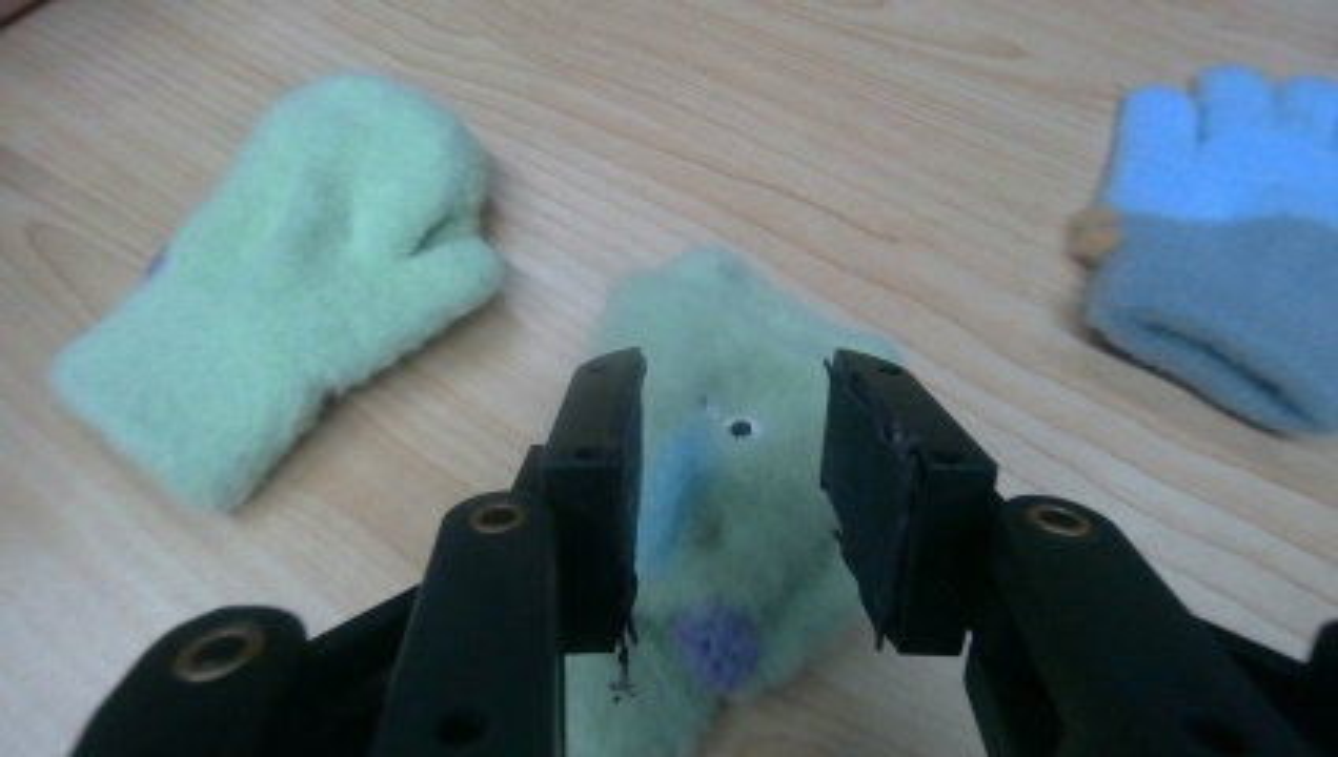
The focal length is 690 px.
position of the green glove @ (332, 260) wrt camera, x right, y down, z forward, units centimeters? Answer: (-8.0, -2.8, 16.3)
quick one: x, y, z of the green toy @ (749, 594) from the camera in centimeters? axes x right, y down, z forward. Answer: (1.6, 4.3, 13.5)
